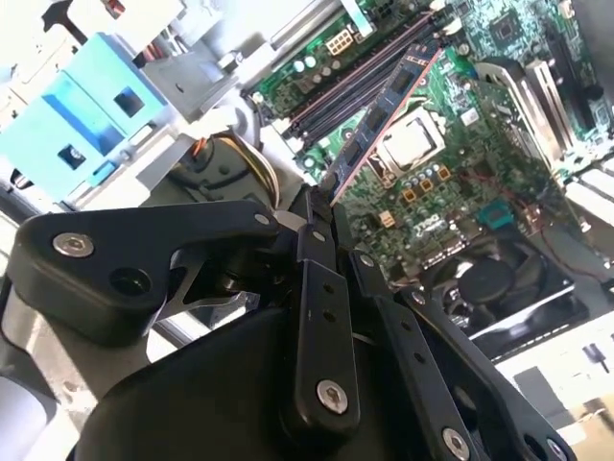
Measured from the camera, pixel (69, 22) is 17 cm away.
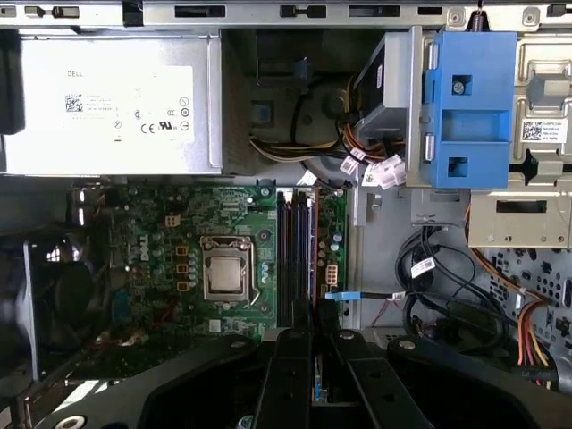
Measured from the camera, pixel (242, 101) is 29 cm away.
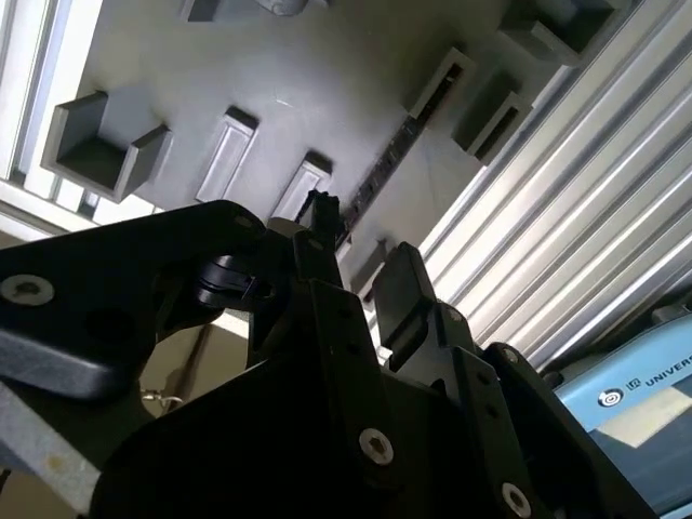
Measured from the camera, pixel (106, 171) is 22 cm away.
